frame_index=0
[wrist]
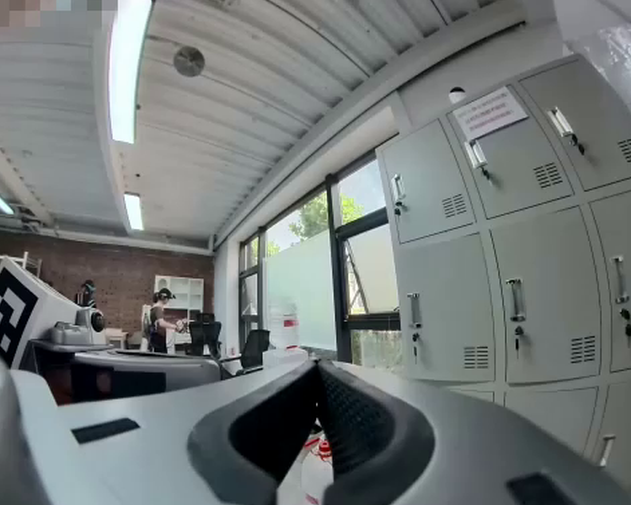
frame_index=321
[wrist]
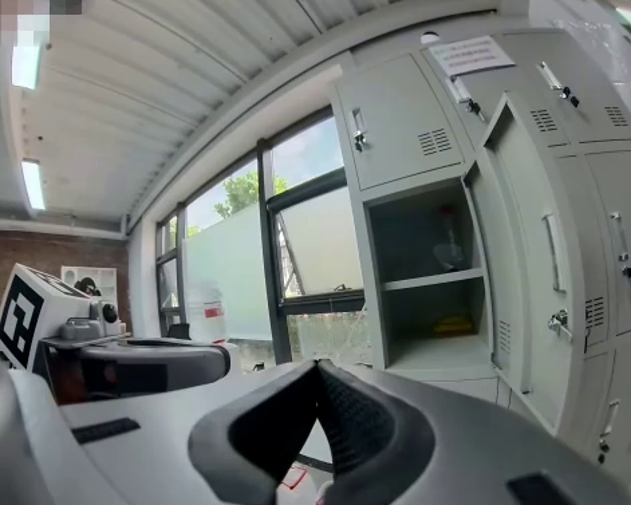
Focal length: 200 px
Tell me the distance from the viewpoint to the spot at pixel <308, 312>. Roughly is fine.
1.3 meters

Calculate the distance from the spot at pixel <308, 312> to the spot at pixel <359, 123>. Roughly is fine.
1.2 meters

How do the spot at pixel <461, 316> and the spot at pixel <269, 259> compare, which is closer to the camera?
the spot at pixel <461, 316>

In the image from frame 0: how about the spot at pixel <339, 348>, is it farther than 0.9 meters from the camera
yes

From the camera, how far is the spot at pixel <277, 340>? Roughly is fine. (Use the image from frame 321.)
1.4 meters

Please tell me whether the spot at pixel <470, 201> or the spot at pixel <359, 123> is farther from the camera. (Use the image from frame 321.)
the spot at pixel <359, 123>

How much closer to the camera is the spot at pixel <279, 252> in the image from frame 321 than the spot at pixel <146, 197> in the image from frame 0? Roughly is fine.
0.9 meters

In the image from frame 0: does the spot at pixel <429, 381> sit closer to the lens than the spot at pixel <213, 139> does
yes

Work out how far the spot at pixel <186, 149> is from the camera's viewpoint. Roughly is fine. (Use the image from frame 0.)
1.9 meters

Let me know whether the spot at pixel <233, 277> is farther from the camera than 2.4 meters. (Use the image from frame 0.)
yes

